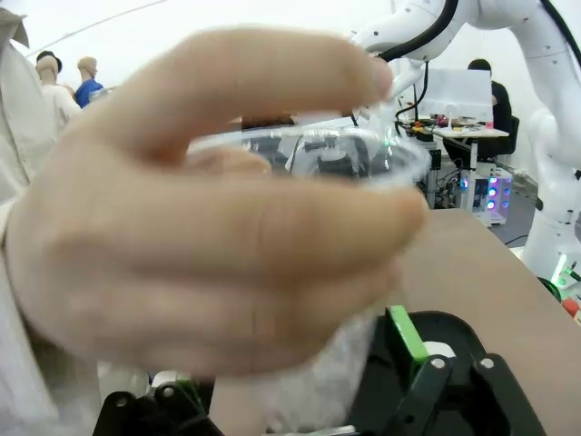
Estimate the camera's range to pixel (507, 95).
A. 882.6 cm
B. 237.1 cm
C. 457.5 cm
B.
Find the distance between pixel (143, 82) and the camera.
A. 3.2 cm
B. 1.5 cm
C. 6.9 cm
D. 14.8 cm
C.
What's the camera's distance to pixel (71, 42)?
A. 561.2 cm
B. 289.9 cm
B.
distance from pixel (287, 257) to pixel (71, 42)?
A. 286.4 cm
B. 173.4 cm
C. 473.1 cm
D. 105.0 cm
C.
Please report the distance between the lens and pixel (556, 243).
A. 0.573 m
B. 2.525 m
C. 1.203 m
A.
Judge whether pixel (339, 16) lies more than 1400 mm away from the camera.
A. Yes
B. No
A.
